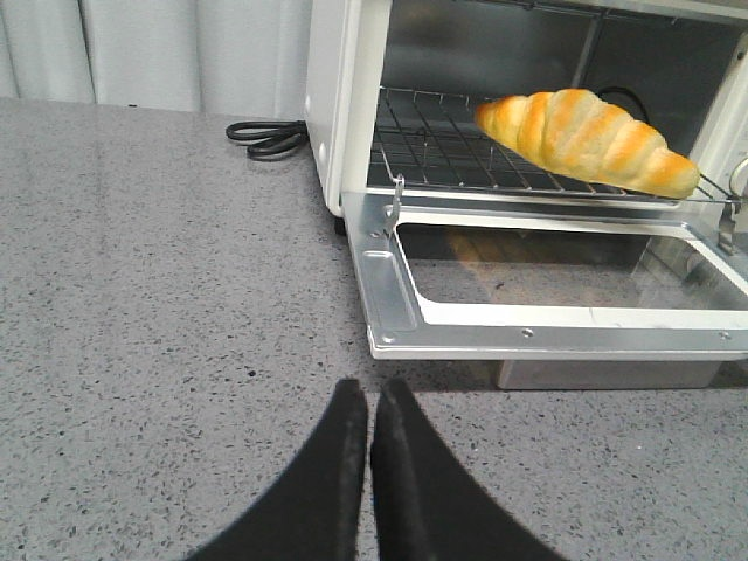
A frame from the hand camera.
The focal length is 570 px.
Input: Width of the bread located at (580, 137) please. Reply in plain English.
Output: 5.5 cm, roughly.
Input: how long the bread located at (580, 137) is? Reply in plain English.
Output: Approximately 15.1 cm.
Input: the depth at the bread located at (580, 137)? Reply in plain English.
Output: Depth: 37.3 cm.
